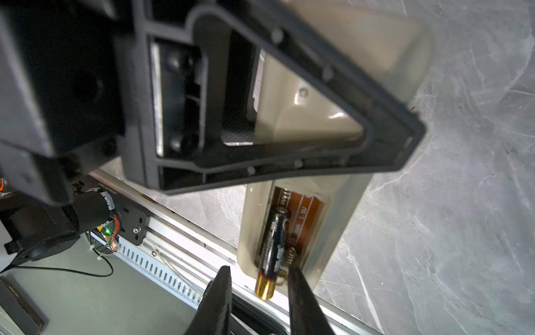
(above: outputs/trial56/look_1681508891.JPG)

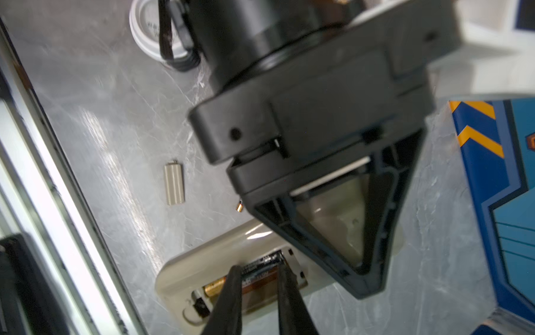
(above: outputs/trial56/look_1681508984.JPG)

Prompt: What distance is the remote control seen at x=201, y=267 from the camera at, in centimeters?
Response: 10.2 cm from the camera.

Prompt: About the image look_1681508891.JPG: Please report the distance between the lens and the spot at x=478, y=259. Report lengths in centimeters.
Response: 25.5 cm.

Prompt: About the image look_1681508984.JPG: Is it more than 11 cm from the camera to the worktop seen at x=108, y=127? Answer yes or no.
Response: yes

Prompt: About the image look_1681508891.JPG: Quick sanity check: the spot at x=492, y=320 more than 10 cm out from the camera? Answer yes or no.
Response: yes

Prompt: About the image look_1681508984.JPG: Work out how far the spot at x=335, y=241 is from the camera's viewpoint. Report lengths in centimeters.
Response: The depth is 9.8 cm.

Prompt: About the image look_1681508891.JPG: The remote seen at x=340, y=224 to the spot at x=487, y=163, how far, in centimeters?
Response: I'd say 26.8 cm.

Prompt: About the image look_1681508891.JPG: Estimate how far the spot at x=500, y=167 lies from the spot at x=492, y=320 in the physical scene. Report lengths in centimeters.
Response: Looks like 18.2 cm.

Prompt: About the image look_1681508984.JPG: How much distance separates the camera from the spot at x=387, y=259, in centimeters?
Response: Roughly 9.2 cm.

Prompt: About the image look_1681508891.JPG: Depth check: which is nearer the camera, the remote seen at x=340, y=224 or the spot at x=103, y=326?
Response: That would be the remote seen at x=340, y=224.

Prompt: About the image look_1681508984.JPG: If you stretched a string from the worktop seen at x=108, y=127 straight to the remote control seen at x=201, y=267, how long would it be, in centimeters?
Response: Looks like 26.6 cm.

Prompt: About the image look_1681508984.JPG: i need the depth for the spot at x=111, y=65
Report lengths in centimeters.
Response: That's 26.4 cm.

